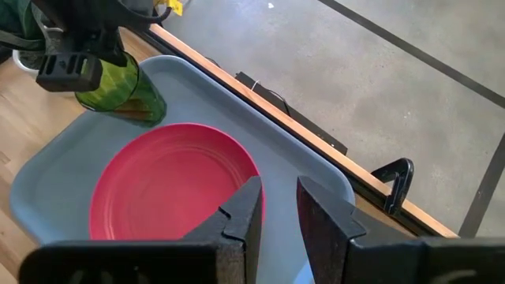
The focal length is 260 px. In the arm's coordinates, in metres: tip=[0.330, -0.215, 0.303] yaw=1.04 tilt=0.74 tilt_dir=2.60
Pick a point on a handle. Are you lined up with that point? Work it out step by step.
Handle: at (397, 172)
Spot straight below the gripper: (260, 229)
Offset right in the picture ≈ 0.222 m
Offset up in the picture ≈ 0.086 m
Picture right, in the arm's axes = (cos(yaw), sin(yaw)) = (cos(1.04), sin(1.04)) = (0.506, 0.862)
Picture up, in the arm's axes = (-sin(yaw), cos(yaw)) = (-0.862, 0.506)
Move = offset right × picture right + offset up × picture up = 0.222 × (0.506, 0.862) + 0.086 × (-0.862, 0.506) = (0.038, 0.235) m
Target = tip + move = (0.330, -0.215) + (0.038, 0.235) = (0.368, 0.020) m
Distance to move = √(0.038² + 0.235²) = 0.238 m
Lined up (within 0.02 m)? 0.238 ≥ 0.02, so no
